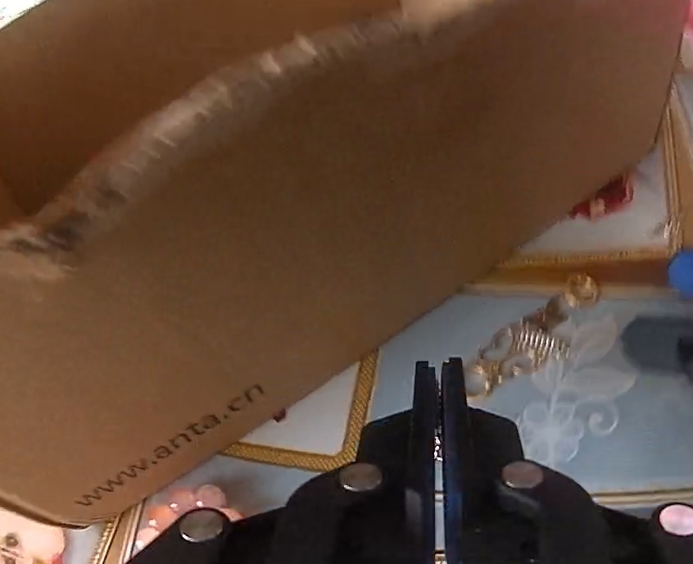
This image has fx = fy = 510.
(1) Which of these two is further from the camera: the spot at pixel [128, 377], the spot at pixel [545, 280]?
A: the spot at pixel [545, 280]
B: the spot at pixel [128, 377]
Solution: A
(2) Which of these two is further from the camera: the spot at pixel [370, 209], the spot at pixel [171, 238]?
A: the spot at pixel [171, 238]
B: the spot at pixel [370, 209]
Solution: B
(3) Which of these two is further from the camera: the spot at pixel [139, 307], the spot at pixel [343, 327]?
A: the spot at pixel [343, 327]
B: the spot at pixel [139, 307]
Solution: A
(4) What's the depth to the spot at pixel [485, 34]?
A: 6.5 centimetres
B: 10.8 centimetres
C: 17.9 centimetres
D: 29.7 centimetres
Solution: B
